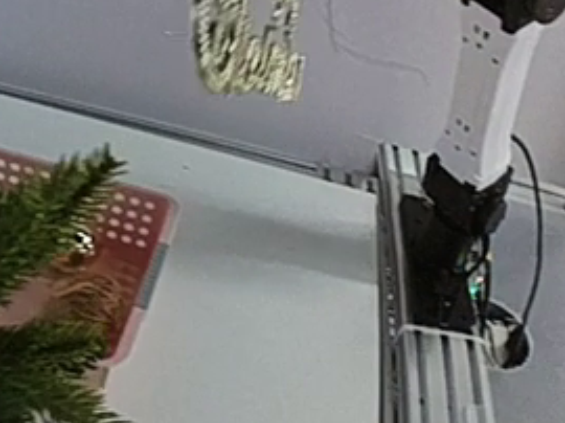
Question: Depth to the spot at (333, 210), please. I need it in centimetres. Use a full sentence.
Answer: Measured from the camera, the spot at (333, 210) is 84 centimetres away.

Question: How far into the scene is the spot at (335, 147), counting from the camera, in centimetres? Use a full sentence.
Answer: Relative to the camera, the spot at (335, 147) sits at a depth of 94 centimetres.

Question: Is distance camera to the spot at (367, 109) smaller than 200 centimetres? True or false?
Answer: true

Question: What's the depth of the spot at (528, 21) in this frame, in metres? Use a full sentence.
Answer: The z-distance from the camera to the spot at (528, 21) is 0.51 metres.

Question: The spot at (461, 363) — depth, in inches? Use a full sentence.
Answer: Along the camera's viewing axis, the spot at (461, 363) is 27 inches out.

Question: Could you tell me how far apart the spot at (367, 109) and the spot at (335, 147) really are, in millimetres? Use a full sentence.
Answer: The distance separating the spot at (367, 109) and the spot at (335, 147) is roughly 70 millimetres.

